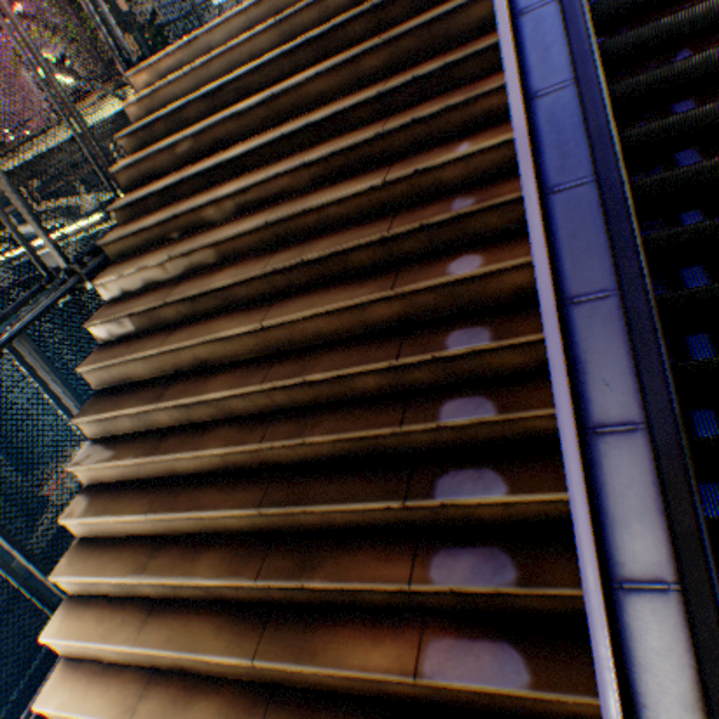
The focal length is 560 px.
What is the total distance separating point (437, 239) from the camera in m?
3.66

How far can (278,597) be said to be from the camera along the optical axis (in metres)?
3.54

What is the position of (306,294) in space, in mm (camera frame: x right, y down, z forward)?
(-396, -483, 4048)

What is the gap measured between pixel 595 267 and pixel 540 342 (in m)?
0.75

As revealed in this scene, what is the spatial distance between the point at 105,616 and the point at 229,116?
4.24 metres

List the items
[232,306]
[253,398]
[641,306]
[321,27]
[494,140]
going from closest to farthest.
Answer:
1. [641,306]
2. [494,140]
3. [253,398]
4. [232,306]
5. [321,27]

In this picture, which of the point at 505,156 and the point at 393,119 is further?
the point at 393,119

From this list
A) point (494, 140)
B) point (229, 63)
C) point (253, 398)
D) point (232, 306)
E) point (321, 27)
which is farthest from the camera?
point (229, 63)

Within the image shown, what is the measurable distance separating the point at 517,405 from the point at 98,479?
352 centimetres

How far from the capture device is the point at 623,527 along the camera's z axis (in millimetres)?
2130

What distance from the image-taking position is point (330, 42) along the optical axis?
15.4 feet

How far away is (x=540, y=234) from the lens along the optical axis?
2.56 m

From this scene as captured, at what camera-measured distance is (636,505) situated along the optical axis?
6.99ft

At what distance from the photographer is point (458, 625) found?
9.85ft

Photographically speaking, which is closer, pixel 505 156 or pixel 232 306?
pixel 505 156

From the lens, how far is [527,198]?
264 cm

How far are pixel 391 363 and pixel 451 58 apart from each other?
2239 millimetres

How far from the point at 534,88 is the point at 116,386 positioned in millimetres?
4003

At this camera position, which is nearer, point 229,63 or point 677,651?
point 677,651

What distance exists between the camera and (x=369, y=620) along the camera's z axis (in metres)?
3.22

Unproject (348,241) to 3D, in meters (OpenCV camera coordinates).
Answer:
(-0.09, -0.82, 3.85)

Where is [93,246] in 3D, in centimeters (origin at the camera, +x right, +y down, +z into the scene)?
(-266, -113, 537)

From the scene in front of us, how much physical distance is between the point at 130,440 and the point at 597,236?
376 centimetres
